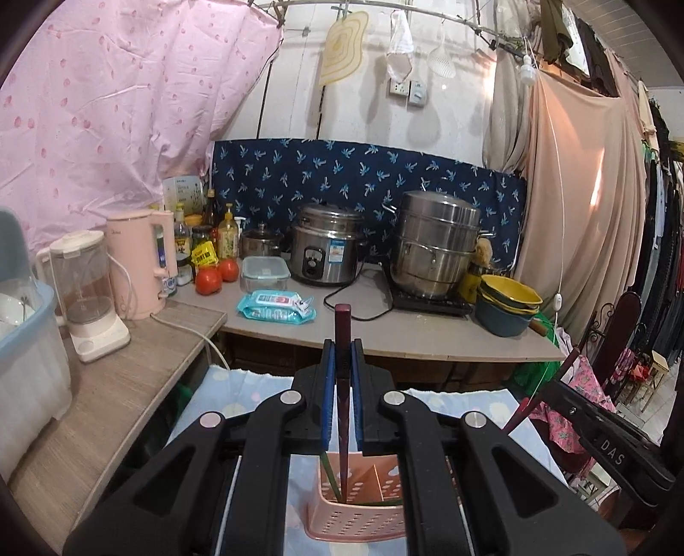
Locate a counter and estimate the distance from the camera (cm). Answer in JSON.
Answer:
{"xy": [385, 329], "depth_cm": 69.5}

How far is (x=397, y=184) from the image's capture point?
1029 millimetres

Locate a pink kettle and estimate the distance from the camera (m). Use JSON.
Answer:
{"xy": [141, 264], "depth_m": 0.464}

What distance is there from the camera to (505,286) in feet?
2.729

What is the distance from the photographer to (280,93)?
0.996 meters

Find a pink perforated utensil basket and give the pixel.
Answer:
[355, 520]

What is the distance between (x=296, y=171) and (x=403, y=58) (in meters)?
0.649

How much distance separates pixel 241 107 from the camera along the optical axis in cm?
101.4

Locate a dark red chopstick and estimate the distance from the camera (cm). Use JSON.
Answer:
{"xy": [342, 334], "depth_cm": 11.7}

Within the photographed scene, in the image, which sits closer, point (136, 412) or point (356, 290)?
point (136, 412)

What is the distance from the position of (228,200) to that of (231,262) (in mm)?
437

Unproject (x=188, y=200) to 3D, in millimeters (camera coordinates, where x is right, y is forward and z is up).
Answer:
(-635, 919, 316)

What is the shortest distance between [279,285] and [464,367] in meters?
0.662

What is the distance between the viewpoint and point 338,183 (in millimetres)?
1043

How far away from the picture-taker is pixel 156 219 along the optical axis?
1.516 feet

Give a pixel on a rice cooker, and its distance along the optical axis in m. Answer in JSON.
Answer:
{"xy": [327, 256], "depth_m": 0.846}

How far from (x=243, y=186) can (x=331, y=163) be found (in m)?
0.412

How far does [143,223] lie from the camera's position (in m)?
0.445

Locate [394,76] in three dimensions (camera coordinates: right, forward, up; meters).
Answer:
(0.200, 0.785, 0.775)

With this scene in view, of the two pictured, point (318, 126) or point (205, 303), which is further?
point (318, 126)

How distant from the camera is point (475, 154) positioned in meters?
1.075

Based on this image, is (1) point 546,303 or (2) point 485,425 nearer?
(2) point 485,425
